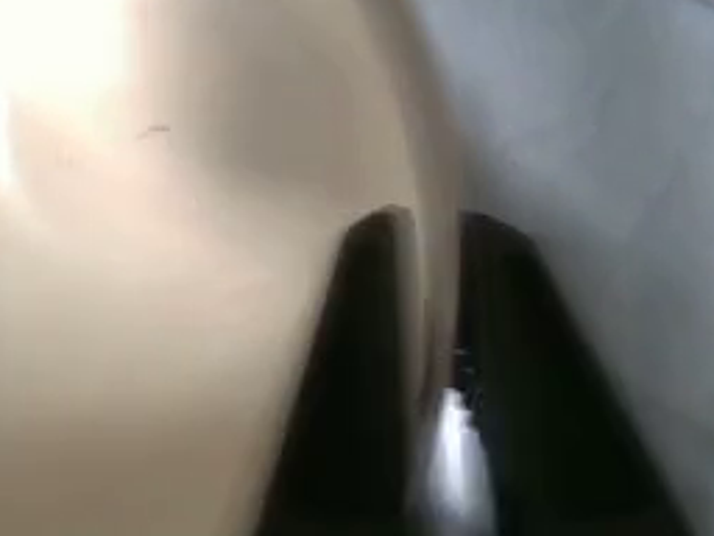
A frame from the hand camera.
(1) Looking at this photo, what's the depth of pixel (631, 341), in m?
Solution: 0.687
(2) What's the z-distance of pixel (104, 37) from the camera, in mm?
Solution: 186
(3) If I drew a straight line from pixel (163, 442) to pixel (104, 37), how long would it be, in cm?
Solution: 8.2
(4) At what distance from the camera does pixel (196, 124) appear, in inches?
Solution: 7.4
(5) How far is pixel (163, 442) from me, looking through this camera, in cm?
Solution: 18.3
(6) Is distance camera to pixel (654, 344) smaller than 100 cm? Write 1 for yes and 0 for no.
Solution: 1
